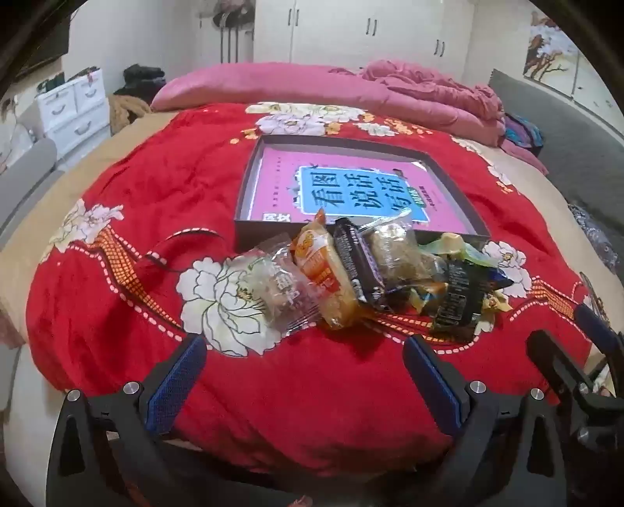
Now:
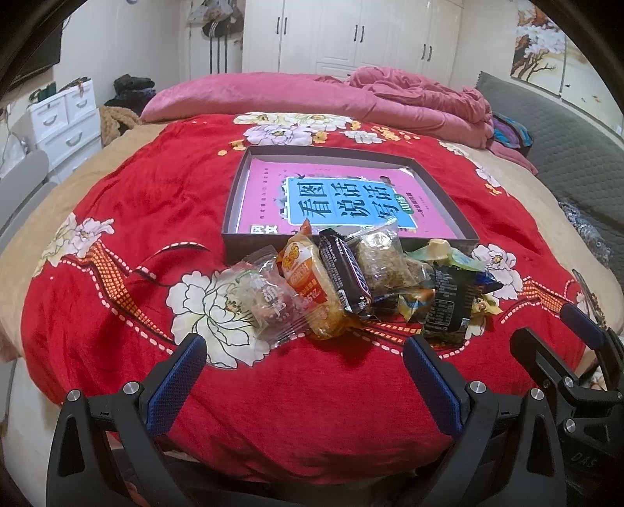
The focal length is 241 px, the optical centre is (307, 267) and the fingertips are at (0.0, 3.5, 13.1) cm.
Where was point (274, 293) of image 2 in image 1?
[288, 280]
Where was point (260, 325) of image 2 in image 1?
[272, 313]
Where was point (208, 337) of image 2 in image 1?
[218, 324]
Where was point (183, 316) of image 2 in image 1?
[193, 302]
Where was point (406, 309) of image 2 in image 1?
[419, 302]
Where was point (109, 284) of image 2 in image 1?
[118, 270]
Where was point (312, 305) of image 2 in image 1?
[326, 294]
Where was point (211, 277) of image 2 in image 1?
[222, 264]
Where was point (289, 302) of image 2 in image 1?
[303, 290]
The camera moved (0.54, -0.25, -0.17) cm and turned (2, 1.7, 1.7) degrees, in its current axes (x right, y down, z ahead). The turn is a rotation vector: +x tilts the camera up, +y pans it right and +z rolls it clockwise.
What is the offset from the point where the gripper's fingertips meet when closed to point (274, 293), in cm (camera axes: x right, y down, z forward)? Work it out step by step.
Match in image 1: (288, 280)
Lens distortion: small
Without the rotation = (288, 280) rotated by (-2, -1.7, -1.7) degrees = (281, 289)
Disparity in x = 281 - 274 = 7 px, too small to triangulate
Depth ~ 17.2 cm
Right of the camera = (x - centre x) * depth / focal length = (274 - 307) * 17.2 / 241 = -2.4 cm
Down from the camera = (y - centre y) * depth / focal length = (293 - 267) * 17.2 / 241 = 1.9 cm
Offset = (right, down, depth) - fingertips = (-2.4, 1.9, 17.2) - (0.0, 3.5, 13.1) = (-2.4, -1.6, 4.1) cm
Would closing now pinch that exact spot? no
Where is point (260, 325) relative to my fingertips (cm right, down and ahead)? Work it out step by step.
Match in image 1: (272, 313)
Lens distortion: small
Without the rotation = (272, 313) rotated by (-2, -1.7, -1.7) degrees = (266, 323)
Disparity in x = 266 - 260 = 6 px, too small to triangulate
Depth ~ 17.3 cm
Right of the camera ~ -3.5 cm
Down from the camera ~ 4.3 cm
Offset = (right, down, depth) - fingertips = (-3.5, 4.3, 17.3) - (0.0, 3.5, 13.1) = (-3.5, 0.8, 4.2) cm
Would closing now pinch that exact spot? no
